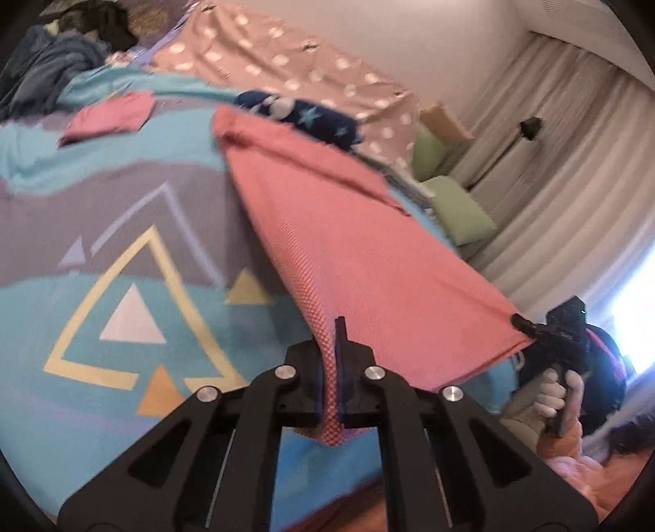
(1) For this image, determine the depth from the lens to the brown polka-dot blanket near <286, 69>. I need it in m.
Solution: It's 0.947 m away.
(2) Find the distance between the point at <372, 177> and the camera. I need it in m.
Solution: I'd say 0.563 m.
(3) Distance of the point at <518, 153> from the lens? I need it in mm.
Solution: The camera is 1145 mm from the point at <518, 153>.
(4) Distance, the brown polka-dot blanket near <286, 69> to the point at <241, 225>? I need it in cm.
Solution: Roughly 114.7 cm.
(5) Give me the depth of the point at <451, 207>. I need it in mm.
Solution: 1296 mm.
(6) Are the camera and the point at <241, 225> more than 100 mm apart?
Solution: yes
